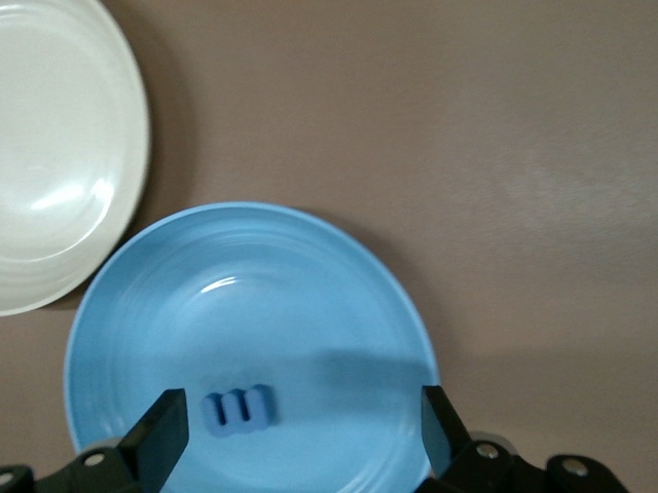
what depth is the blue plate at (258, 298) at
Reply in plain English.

The blue plate at (258, 298) sits 21.9 centimetres from the camera.

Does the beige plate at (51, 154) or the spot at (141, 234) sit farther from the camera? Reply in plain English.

As for the beige plate at (51, 154) and the spot at (141, 234), the farther away is the beige plate at (51, 154).

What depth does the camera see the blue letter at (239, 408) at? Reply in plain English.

The depth of the blue letter at (239, 408) is 21.8 centimetres.

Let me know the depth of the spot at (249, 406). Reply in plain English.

The camera is separated from the spot at (249, 406) by 21.7 centimetres.

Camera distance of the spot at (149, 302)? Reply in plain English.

Relative to the camera, the spot at (149, 302) sits at a depth of 22.2 centimetres.

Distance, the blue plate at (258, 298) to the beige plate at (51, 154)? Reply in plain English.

The actual distance between the blue plate at (258, 298) and the beige plate at (51, 154) is close to 15.3 centimetres.

